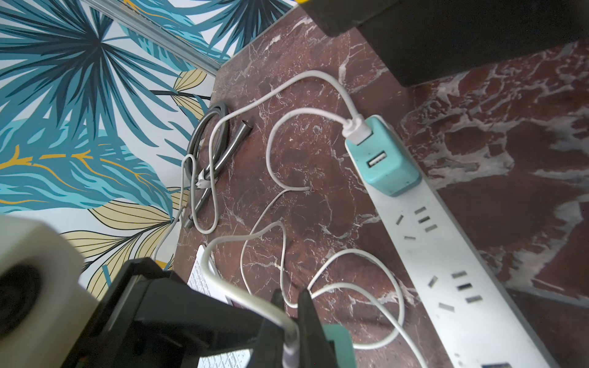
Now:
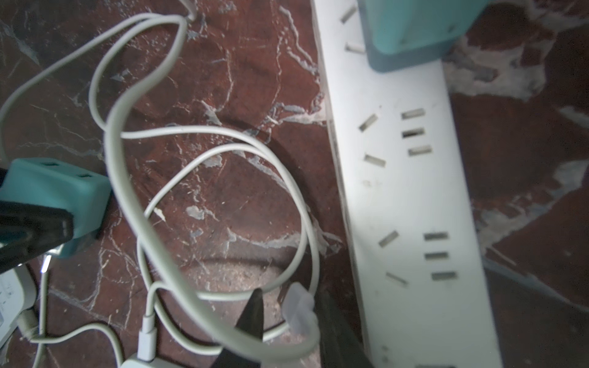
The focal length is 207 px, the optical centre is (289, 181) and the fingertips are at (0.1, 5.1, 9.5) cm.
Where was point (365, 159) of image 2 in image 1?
[405, 238]
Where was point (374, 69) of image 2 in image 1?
[391, 196]
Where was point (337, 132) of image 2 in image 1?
[386, 228]
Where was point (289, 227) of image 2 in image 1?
[385, 288]
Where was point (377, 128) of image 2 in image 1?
[404, 221]
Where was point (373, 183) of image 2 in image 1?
[412, 251]
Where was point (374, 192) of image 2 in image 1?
[414, 255]
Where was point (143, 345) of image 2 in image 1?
out of view
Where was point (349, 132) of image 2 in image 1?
[392, 226]
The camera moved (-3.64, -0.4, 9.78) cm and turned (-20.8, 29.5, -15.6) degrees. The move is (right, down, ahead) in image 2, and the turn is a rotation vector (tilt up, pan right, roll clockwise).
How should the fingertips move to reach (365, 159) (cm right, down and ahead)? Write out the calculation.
Same point in image 1: (405, 238)
Lens distortion: small
With the camera's turn undone = (405, 238) rotated by (20.8, -29.5, 15.6) degrees = (280, 170)
Disparity in x = 280 - 365 = -85 px
Pixels from centre = 280 - 289 = -9 px
Depth = (focal length * move right - pixels from centre * move ahead) / disparity = (207 * (-3.64) - (-9) * 9.78) / (-85) = (-753.48 - (-88.02)) / (-85) = -665.46 / (-85) = 7.8 cm
Right of the camera = (x - centre x) * depth / focal length = (365 - 289) * 7.8 / 207 = 2.9 cm
Down from the camera = (y - centre y) * depth / focal length = (159 - 181) * 7.8 / 207 = -0.8 cm
Offset = (right, down, depth) - fingertips = (2.9, -0.8, 7.8) - (0.1, 5.1, 9.5) = (2.8, -5.9, -1.7) cm
Between the fingers? no
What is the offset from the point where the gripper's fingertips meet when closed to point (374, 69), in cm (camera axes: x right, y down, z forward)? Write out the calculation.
Same point in image 1: (391, 196)
Lens distortion: small
With the camera's turn undone = (391, 196) rotated by (20.8, -29.5, 15.6) degrees = (281, 132)
Disparity in x = 281 - 374 = -93 px
Pixels from centre = 281 - 289 = -8 px
Depth = (focal length * move right - pixels from centre * move ahead) / disparity = (207 * (-3.64) - (-8) * 9.78) / (-93) = (-753.48 - (-78.24)) / (-93) = -675.24 / (-93) = 7.3 cm
Right of the camera ≈ 3.0 cm
Down from the camera ≈ -3.7 cm
Offset = (right, down, depth) - fingertips = (3.0, -3.7, 7.3) - (0.1, 5.1, 9.5) = (2.9, -8.8, -2.2) cm
Between the fingers? no
